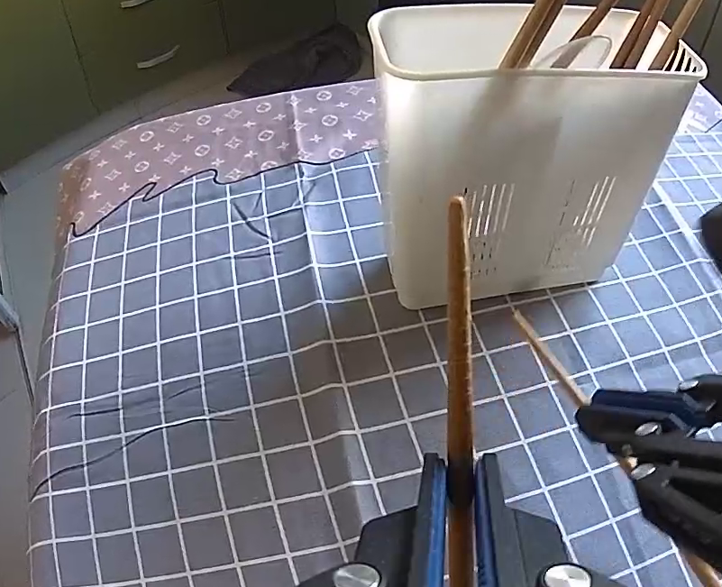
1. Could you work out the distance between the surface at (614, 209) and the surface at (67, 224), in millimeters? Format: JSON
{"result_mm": 393}
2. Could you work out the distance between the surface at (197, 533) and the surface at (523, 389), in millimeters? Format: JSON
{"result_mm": 187}
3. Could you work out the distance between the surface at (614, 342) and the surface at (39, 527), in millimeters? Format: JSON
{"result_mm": 351}
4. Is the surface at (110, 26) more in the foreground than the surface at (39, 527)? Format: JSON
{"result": false}
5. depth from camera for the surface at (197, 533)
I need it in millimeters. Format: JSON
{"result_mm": 252}
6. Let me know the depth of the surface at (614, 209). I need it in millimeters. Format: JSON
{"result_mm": 265}
